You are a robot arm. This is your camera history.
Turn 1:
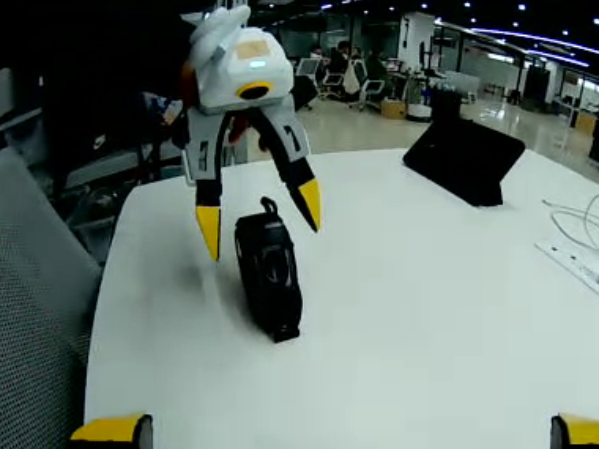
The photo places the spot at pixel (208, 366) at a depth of 25.2 centimeters.
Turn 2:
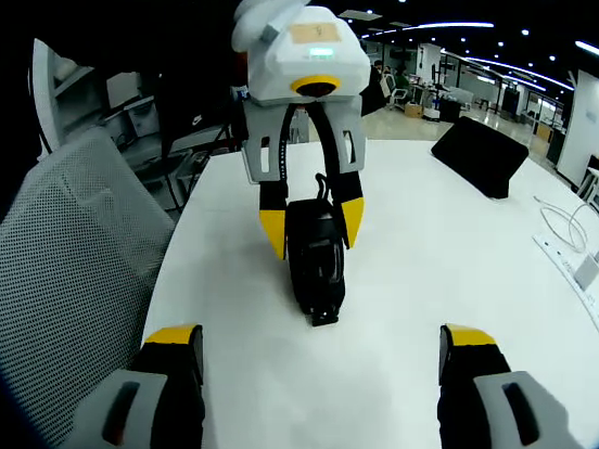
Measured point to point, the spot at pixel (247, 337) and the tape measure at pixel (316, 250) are 10.2 centimeters apart.
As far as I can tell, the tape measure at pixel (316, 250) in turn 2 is 17.5 centimeters from the camera.
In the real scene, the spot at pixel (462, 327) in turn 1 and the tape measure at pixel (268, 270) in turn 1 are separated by 19.0 centimeters, point to point.
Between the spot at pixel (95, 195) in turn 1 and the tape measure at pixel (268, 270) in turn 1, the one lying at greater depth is the spot at pixel (95, 195) in turn 1.
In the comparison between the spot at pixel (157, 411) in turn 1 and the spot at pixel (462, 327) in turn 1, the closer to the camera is the spot at pixel (157, 411) in turn 1.
